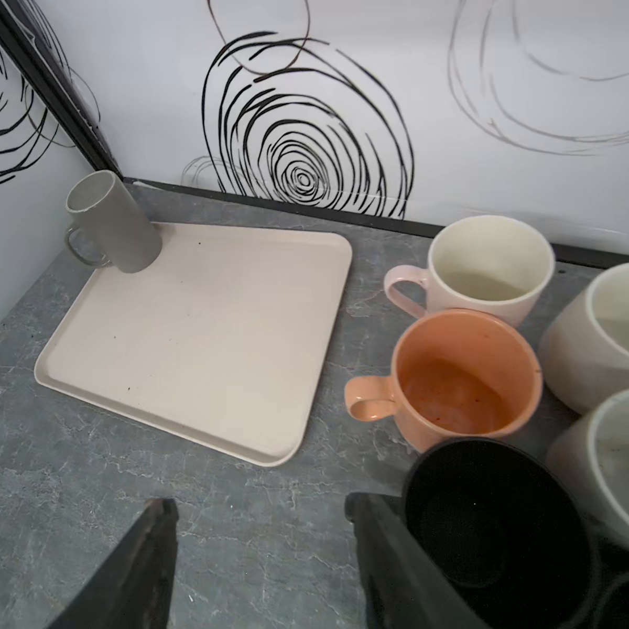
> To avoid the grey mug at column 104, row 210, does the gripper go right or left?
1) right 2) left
1)
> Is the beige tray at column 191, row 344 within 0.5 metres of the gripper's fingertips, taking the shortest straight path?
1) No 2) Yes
2)
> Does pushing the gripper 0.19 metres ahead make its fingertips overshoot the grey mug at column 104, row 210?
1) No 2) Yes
1)
